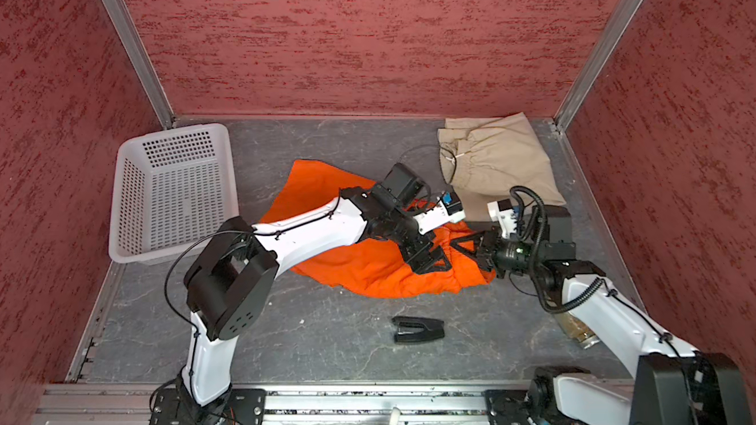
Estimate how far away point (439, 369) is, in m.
0.804
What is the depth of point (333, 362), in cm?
81.1
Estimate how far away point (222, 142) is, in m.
1.054
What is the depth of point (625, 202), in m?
1.008
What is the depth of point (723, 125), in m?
0.748
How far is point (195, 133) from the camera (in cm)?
107.2
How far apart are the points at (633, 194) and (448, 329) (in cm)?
55.4
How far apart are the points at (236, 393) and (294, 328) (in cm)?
15.4
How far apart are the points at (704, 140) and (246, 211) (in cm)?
97.7
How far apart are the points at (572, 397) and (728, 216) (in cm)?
43.9
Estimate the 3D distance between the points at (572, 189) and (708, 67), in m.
0.411
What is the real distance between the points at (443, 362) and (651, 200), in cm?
58.3
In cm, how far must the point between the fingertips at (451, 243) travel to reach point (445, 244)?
1.4
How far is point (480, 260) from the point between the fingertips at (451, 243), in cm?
9.1
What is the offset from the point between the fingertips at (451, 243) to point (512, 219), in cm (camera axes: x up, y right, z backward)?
5.4, 11.1, 3.2
